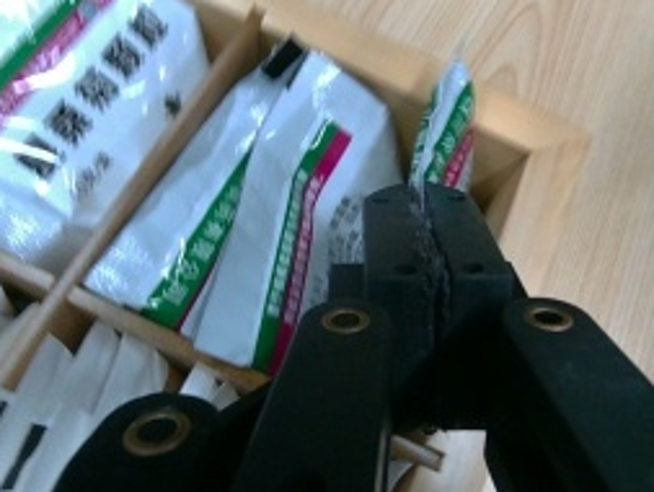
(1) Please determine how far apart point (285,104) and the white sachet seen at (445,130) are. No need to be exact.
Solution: 34 mm
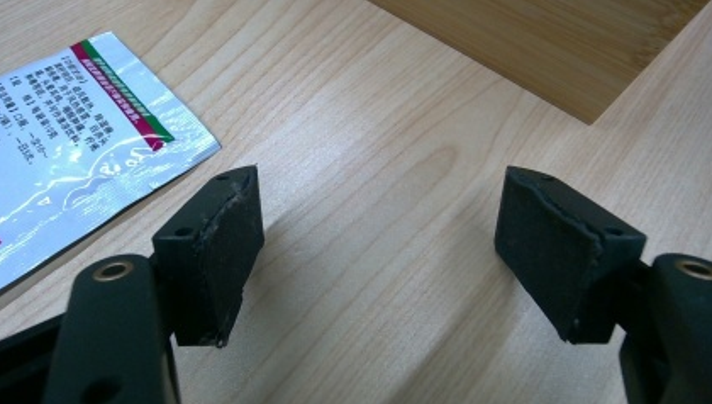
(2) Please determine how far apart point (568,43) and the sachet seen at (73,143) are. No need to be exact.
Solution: 148 mm
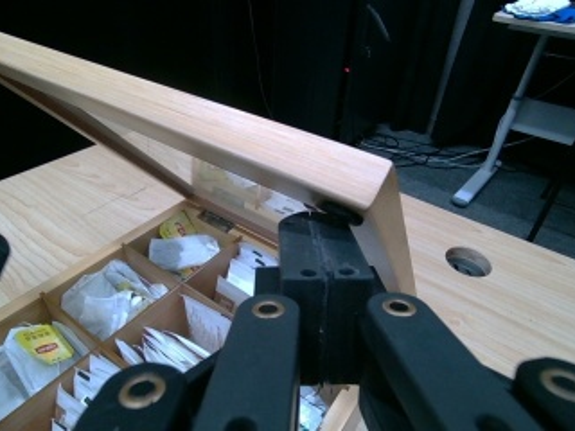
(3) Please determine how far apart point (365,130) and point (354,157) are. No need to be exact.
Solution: 2197 mm
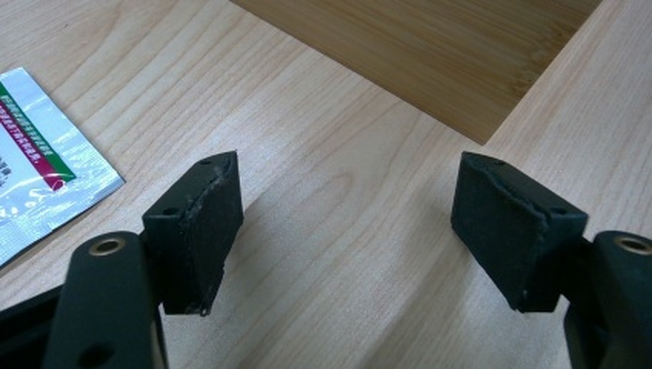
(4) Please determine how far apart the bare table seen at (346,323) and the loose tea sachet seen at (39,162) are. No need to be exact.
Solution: 107 mm
